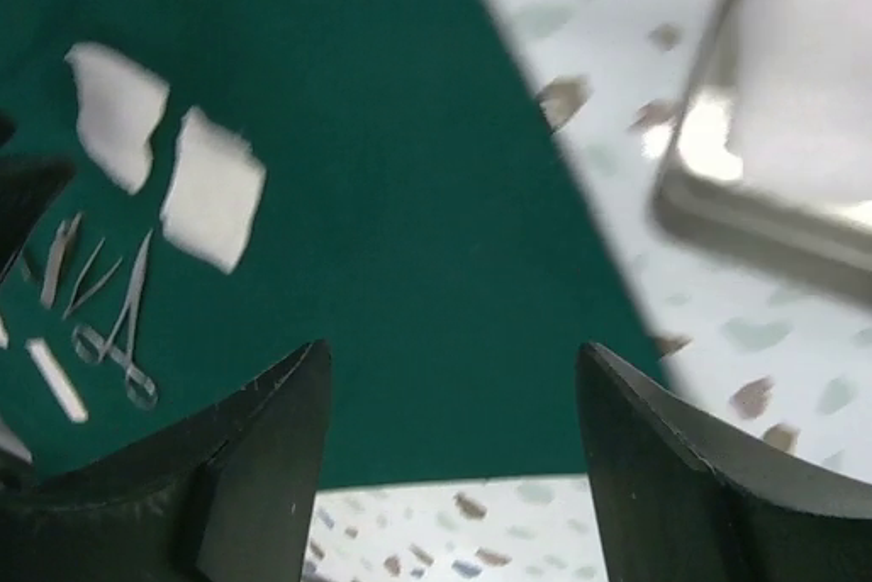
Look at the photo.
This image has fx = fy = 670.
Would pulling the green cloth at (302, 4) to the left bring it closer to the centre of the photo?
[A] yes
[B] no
[B] no
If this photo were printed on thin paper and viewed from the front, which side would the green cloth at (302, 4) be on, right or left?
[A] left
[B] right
[A] left
